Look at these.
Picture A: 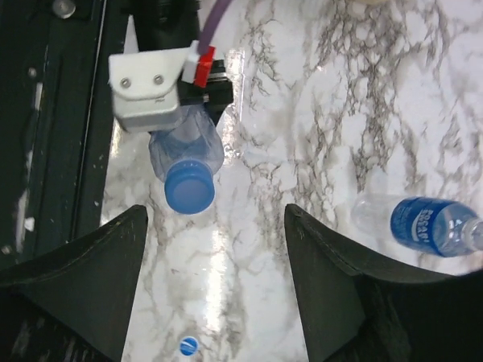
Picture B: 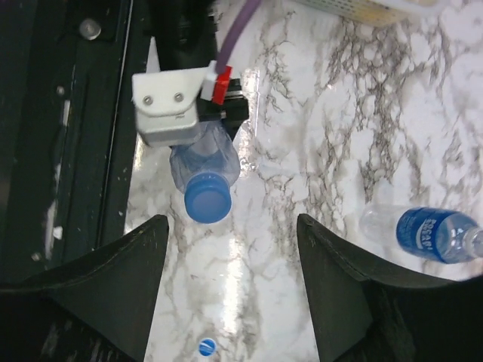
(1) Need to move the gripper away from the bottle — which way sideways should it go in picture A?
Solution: left
